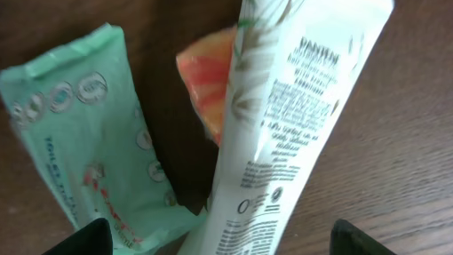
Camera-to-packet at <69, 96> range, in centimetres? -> Somewhere near 13.8 centimetres.
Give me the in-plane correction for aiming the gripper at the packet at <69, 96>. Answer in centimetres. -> 7.1 centimetres left and 2.8 centimetres up.
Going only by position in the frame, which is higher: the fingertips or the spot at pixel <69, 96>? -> The spot at pixel <69, 96> is higher in the frame.
